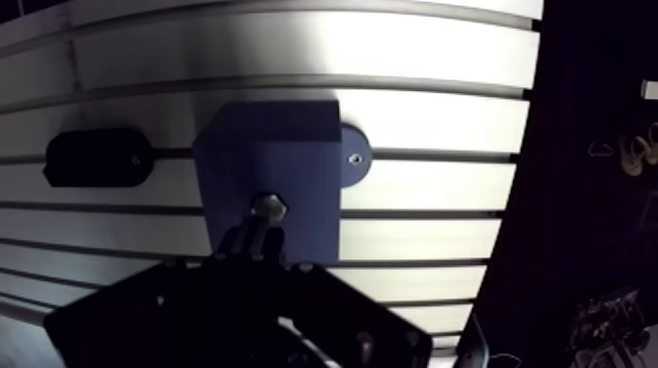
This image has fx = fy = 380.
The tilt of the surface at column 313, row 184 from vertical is 88°.
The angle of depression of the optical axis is 61°.
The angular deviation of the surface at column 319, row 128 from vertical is 0°.
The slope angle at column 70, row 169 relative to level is 10°.
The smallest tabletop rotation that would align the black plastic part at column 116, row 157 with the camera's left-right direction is 2°.
